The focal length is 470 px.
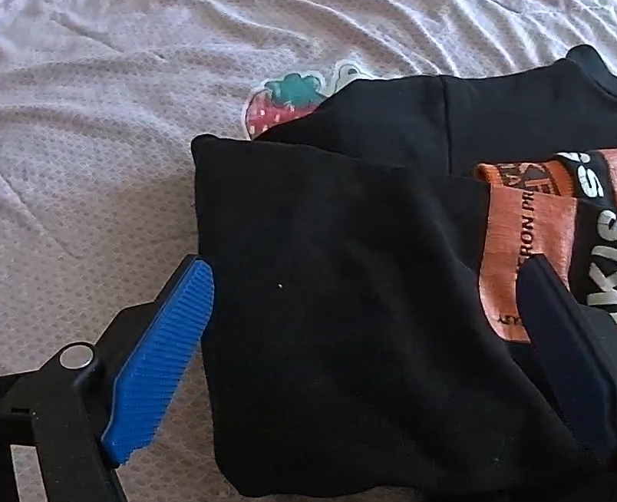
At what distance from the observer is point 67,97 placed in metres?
0.24

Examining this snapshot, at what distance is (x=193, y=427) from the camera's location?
0.533 feet

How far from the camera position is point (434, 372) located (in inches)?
6.21

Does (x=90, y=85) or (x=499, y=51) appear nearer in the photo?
(x=90, y=85)

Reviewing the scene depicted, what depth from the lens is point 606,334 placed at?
78 millimetres

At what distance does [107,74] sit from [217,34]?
0.253 feet

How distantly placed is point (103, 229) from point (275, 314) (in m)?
0.10

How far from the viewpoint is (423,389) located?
15.5cm

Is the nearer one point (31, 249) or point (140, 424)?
point (140, 424)

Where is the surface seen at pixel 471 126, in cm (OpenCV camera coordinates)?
(8.5, -6.3, 22.9)

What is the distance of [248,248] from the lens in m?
0.18

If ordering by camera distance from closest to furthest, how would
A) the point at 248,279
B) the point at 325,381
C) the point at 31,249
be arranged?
the point at 325,381 → the point at 248,279 → the point at 31,249

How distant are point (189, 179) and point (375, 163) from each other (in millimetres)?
89

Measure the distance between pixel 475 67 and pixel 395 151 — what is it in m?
0.11

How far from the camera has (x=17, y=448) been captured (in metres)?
0.15

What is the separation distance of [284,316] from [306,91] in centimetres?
13.7

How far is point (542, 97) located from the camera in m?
0.25

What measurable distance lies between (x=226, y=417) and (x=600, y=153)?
0.23 m

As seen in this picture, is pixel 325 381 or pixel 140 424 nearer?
pixel 140 424

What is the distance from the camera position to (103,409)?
0.241 ft

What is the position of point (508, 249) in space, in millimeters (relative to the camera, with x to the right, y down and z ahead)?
(78, 2, 175)

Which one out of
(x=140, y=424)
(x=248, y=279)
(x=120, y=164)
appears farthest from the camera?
(x=120, y=164)

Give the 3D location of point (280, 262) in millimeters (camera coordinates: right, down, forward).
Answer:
(-11, 4, 180)
